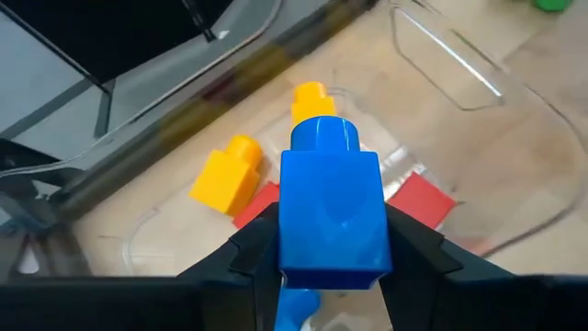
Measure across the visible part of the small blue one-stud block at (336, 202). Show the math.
True size ≈ 3.1 cm
Opposite edges: (279, 202), (383, 202)
Size in the image = 383 − 279 = 104 px
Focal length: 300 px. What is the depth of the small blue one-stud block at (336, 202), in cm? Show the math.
Distance = focal length × true size ÷ size in the image = 300 × 3.1 ÷ 104 = 8.9 cm
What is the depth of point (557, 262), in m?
0.197
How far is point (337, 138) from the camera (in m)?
0.102
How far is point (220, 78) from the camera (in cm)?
25.1
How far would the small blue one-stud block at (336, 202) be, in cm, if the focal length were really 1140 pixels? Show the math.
Distance = focal length × true size ÷ size in the image = 1140 × 3.1 ÷ 104 = 34.0 cm
